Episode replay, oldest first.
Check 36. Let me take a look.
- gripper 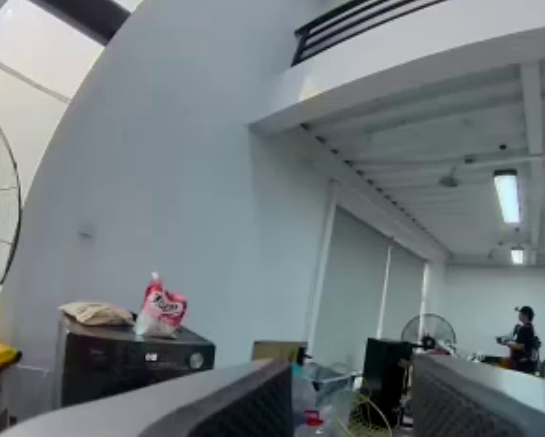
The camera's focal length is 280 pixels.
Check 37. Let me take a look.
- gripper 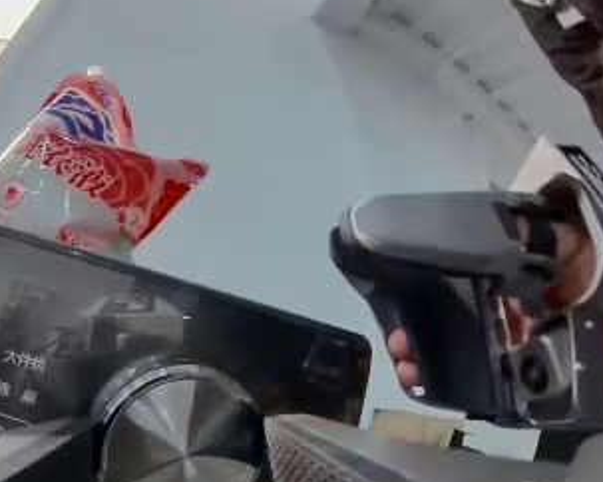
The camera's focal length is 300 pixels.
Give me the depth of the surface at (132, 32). Approximately 0.92 metres
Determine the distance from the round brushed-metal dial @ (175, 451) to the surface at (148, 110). Approximately 1.05 metres
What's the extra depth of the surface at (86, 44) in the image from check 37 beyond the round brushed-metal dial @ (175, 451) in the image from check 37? Approximately 0.74 metres
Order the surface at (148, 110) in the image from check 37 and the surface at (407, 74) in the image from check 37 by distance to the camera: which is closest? The surface at (148, 110) in the image from check 37
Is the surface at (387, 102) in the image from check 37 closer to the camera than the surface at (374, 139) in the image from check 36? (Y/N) Y
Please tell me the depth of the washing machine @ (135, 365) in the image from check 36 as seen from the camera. Approximately 0.98 metres
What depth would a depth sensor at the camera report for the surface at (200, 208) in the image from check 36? Approximately 2.02 metres
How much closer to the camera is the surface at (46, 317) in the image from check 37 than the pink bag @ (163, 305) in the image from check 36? 1.13 metres
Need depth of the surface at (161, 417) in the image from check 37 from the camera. Approximately 0.08 metres
